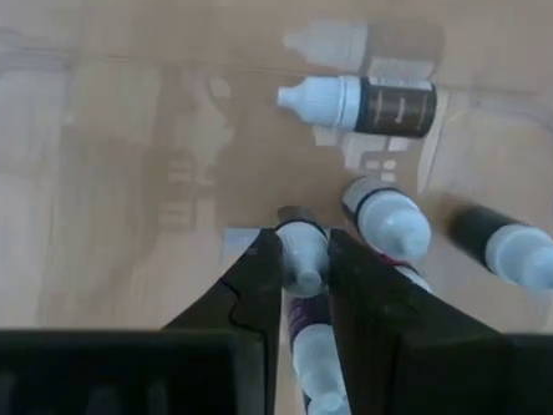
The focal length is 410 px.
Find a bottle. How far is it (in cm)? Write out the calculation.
Position in the image: (507, 244)
Opposite edges: (505, 280), (528, 226)
Size in the image = sqrt((528 - 505)^2 + (280 - 226)^2) = 59 px
Real size: about 1.7 cm
Distance from the camera = focal length * real size / size in the image = 410 * 1.7 / 59 = 11.8 cm
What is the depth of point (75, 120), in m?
0.142
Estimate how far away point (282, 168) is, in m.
0.144
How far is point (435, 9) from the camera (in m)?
0.135
